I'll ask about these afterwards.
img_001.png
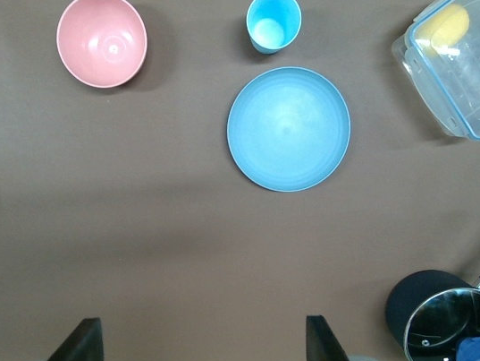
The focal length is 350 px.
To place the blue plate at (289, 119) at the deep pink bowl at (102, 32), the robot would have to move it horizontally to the left in the image.
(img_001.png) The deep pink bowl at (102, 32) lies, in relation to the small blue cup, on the left side of it in the image.
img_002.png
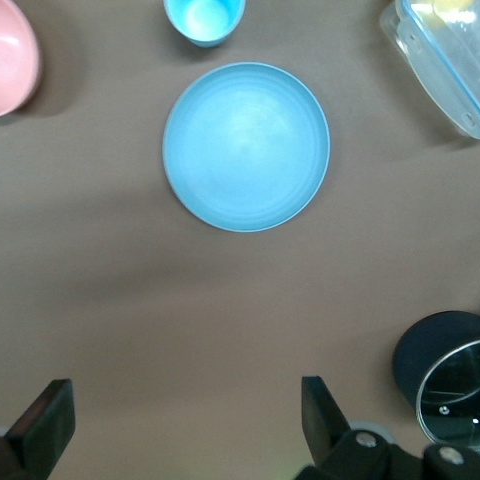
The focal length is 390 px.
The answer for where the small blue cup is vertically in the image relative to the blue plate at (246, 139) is up.
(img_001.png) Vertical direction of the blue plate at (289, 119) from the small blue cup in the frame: down
